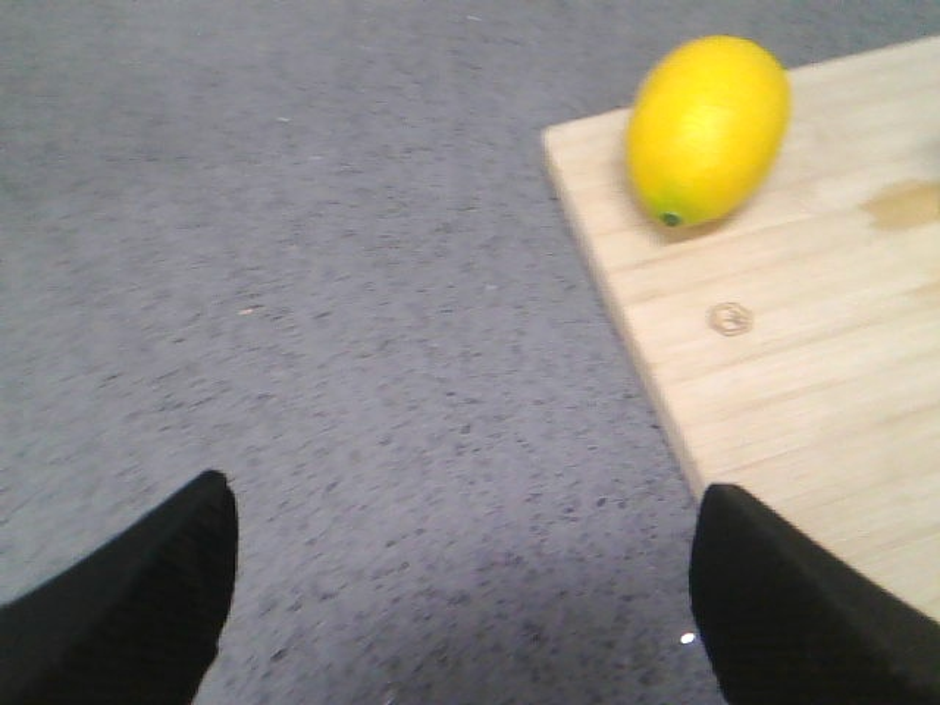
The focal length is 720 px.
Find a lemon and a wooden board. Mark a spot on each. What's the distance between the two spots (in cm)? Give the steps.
Lemon: at (710, 116), depth: about 28.2 cm
Wooden board: at (779, 326), depth: about 29.2 cm
Difference in the image plane: about 8.7 cm
Depth difference = 29.2 - 28.2 = 1.0 cm
Straight-line distance = sqrt(difference in the image plane^2 + depth difference^2) = sqrt(8.7^2 + 1.0^2) = 8.8 cm
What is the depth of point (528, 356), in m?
0.311
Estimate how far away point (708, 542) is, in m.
0.111
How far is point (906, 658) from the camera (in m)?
0.071
